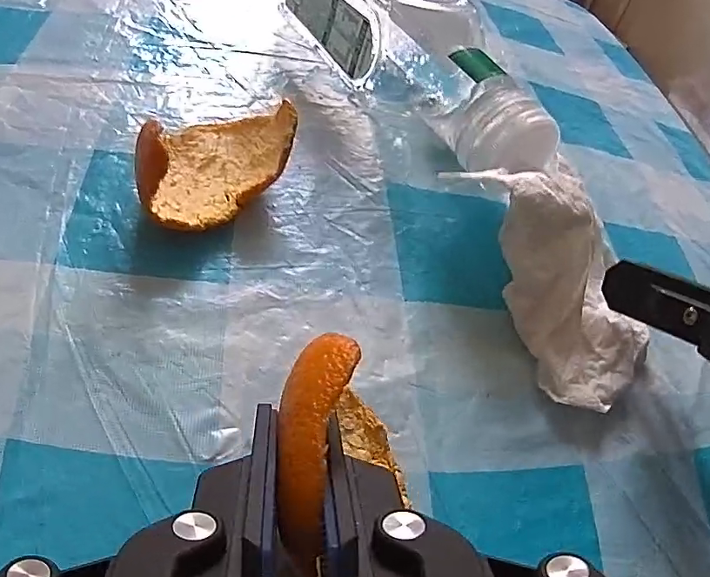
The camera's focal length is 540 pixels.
[request] From where this photo was taken, how far away is the spot at [575, 540]? Answer in a sentence.
[reply] Relative to the camera, the spot at [575, 540] sits at a depth of 13.5 cm.
[request] The orange peel at [313, 417] and the tissue at [561, 286]: which of them is farther from the lens? Answer in a sentence.
[reply] Ranking the orange peel at [313, 417] and the tissue at [561, 286] by depth, the farther comes out as the tissue.
[request] distance from camera to the spot at [239, 276]? Answer in a sentence.
[reply] The spot at [239, 276] lies at roughly 15.9 cm from the camera.
[request] I'm wondering how far the tissue at [561, 286] is from the orange peel at [313, 417]. Answer in a sentence.
[reply] Going straight from the orange peel at [313, 417] to the tissue at [561, 286] covers 10.3 cm.
[request] Please report the distance between the lens and the spot at [599, 185]. Answer in a sentence.
[reply] The camera is separated from the spot at [599, 185] by 24.7 cm.
[request] Out of the spot at [82, 460] and the spot at [592, 5], which one is the farther away? Answer in a sentence.
[reply] Checking the spot at [82, 460] against the spot at [592, 5], the farther from the camera turns out to be the spot at [592, 5].
[request] Depth reading at the spot at [204, 345]? Answer in a sentence.
[reply] From where the picture was taken, the spot at [204, 345] is about 14.2 cm away.
